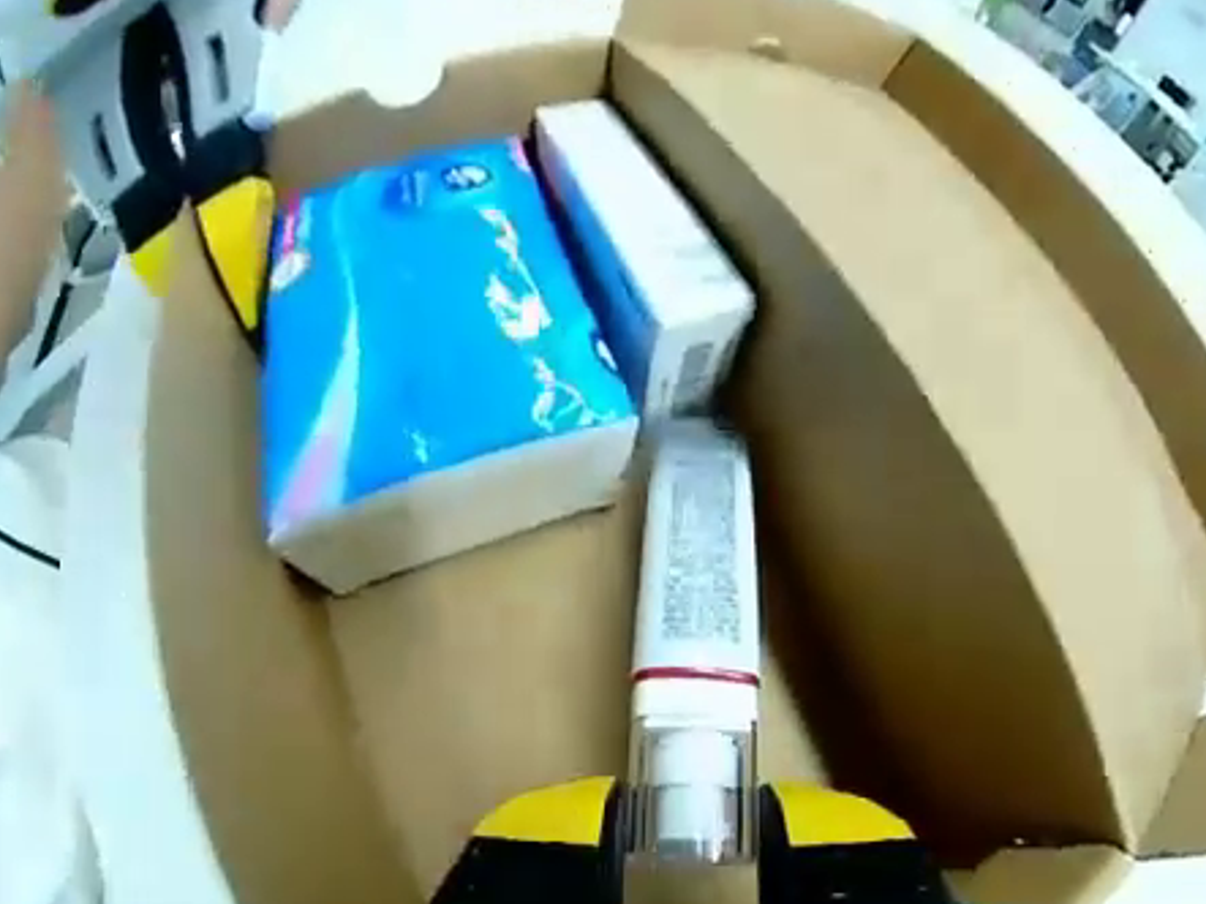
The small bottle is roughly 1.1in across.
The small bottle at pixel (695, 649) lies at a distance from the blue tissue pack at pixel (447, 404) of about 3.2in.
